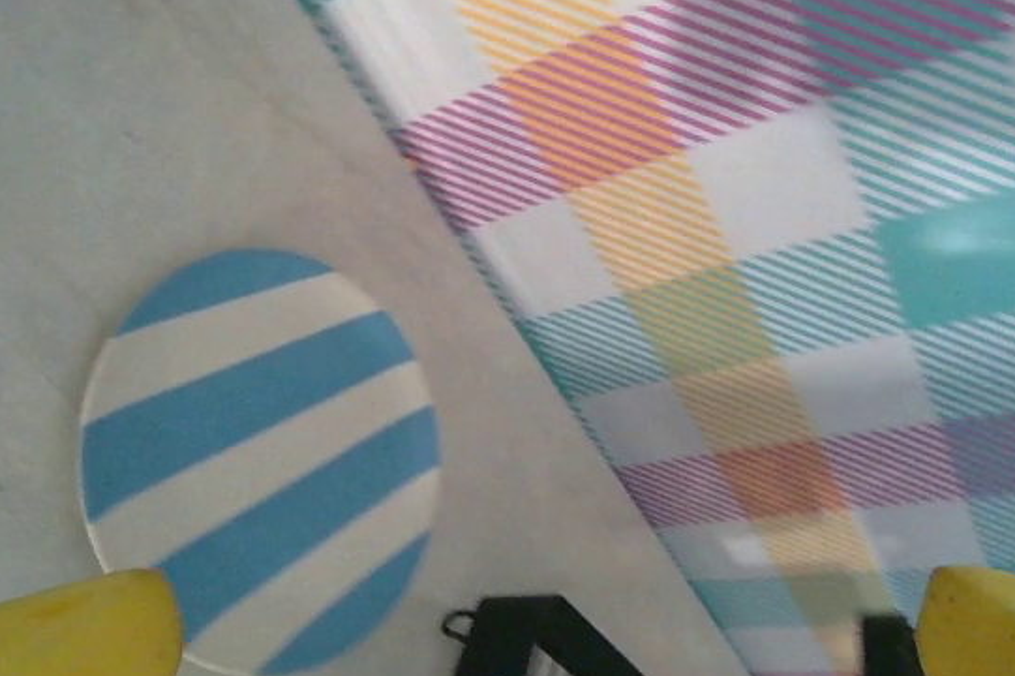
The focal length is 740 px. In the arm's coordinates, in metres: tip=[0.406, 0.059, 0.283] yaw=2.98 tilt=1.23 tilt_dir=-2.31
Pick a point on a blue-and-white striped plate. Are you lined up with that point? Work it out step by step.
Blue-and-white striped plate: at (261, 438)
Where the gripper would land, going straight down: left of the picture
Gap right in the picture ≈ 0.127 m
Gap up in the picture ≈ 0.100 m
Picture right, in the arm's axes = (cos(yaw), sin(yaw)) = (cos(2.98), sin(2.98)) = (-0.987, 0.161)
Picture up, in the arm's axes = (-sin(yaw), cos(yaw)) = (-0.161, -0.987)
Move = gap right · picture right + gap up · picture up = 0.127 · (-0.987, 0.161) + 0.100 · (-0.161, -0.987) = (-0.141, -0.078) m
New position = tip + move = (0.406, 0.059) + (-0.141, -0.078) = (0.265, -0.019) m
Distance to move = √((-0.141)² + (-0.078)²) = 0.161 m
Lined up (within 0.02 m)? 0.161 ≥ 0.02, so no
